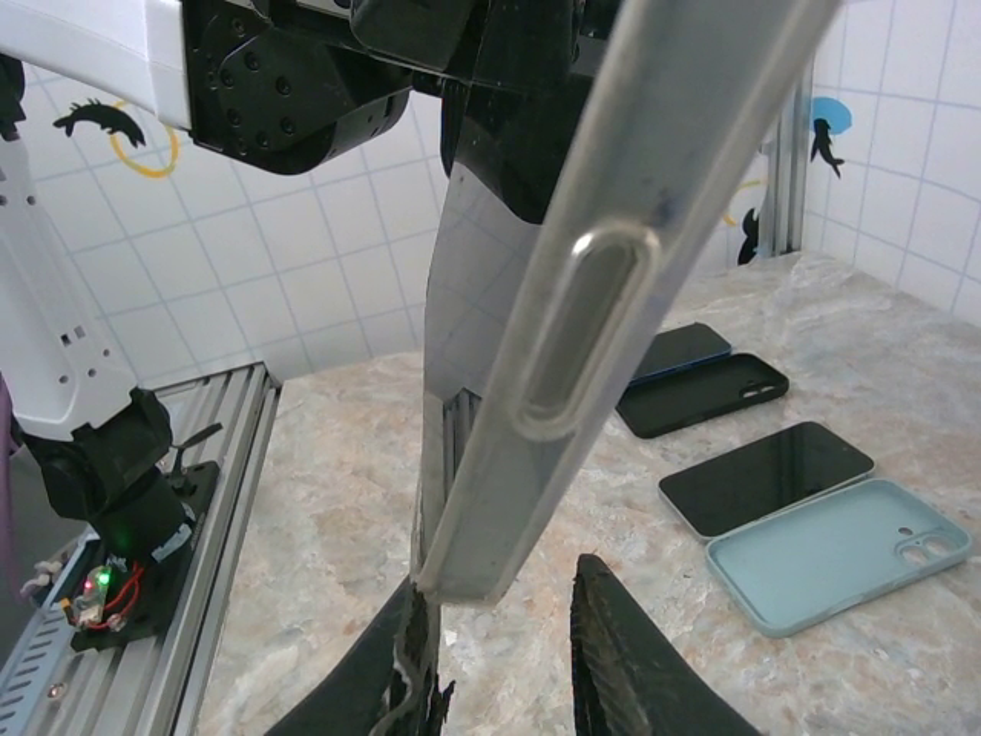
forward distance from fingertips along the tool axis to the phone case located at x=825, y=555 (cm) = 22.4
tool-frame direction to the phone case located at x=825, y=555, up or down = down
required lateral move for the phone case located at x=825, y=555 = right
